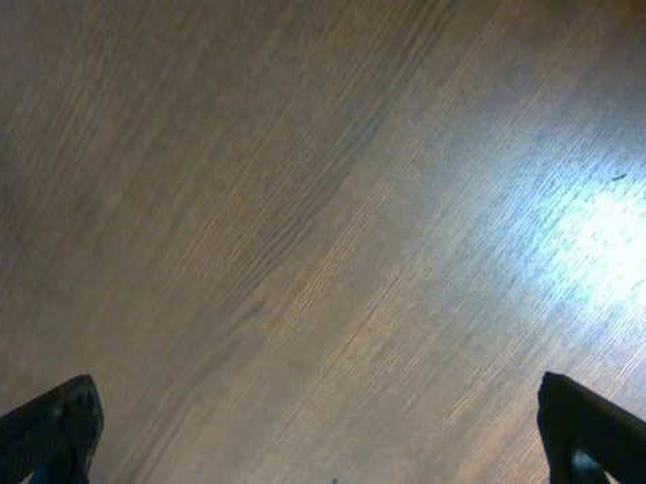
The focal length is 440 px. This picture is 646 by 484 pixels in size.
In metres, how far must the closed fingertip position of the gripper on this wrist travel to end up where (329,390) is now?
0.276

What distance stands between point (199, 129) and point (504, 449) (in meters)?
0.358

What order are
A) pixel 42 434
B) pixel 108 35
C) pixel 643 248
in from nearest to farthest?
pixel 42 434
pixel 108 35
pixel 643 248

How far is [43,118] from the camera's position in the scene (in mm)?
309

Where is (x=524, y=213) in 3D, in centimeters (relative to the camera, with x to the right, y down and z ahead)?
(15.1, -2.2, 33.2)

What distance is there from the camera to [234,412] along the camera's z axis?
1.176 feet

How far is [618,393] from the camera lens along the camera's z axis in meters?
0.364

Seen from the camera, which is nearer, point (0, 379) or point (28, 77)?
point (28, 77)

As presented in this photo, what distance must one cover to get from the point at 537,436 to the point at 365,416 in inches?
5.78

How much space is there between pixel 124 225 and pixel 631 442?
32.8 centimetres

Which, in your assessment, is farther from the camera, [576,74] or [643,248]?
[643,248]

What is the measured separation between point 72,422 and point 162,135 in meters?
0.263

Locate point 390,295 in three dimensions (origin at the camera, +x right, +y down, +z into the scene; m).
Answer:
(0.053, 0.041, 0.342)

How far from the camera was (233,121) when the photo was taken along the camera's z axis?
0.313 metres

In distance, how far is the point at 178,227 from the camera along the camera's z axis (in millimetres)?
327

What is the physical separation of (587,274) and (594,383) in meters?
0.094

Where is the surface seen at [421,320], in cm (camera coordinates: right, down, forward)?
(7.8, 6.2, 34.7)

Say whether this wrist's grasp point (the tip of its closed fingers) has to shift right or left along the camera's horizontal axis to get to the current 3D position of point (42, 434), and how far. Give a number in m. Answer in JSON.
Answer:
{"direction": "left", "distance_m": 0.048}

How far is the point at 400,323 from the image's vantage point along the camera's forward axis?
1.138 ft

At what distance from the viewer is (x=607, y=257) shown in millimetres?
341

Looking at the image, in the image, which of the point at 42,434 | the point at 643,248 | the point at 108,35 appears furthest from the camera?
the point at 643,248

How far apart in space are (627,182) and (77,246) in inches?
16.48

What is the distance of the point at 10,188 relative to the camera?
0.318m

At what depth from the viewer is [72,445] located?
8.6 centimetres

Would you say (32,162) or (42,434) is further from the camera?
(32,162)

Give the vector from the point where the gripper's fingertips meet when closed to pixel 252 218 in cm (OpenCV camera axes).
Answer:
(-5.0, -5.2, 23.3)

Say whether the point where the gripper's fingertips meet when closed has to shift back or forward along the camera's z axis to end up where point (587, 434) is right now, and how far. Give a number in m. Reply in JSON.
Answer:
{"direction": "back", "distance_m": 0.020}
